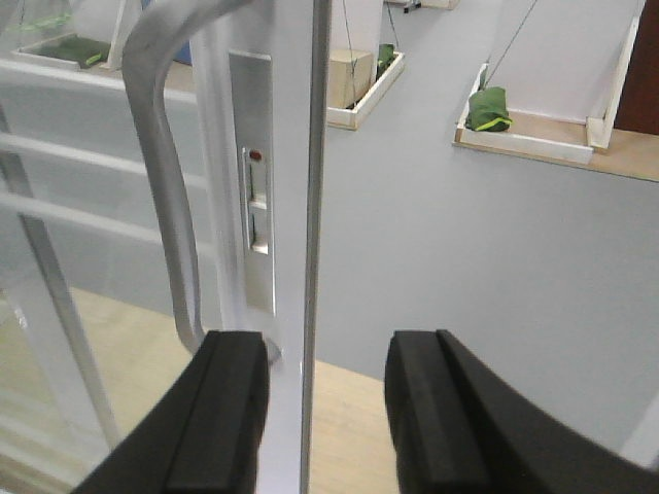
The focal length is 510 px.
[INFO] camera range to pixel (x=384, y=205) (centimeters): 205
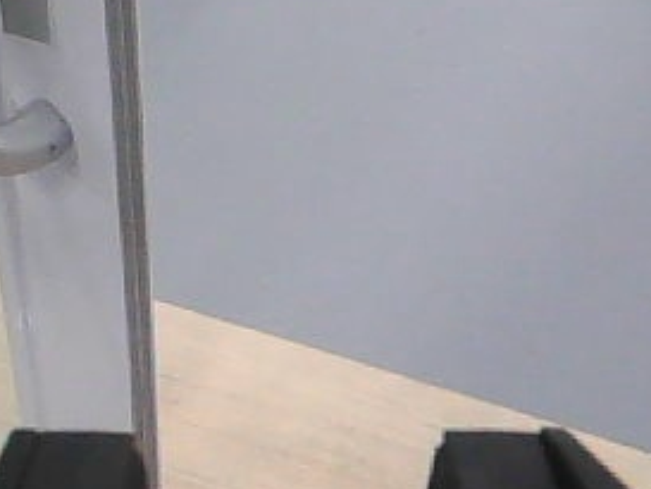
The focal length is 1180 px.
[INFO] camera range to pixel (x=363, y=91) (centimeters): 195
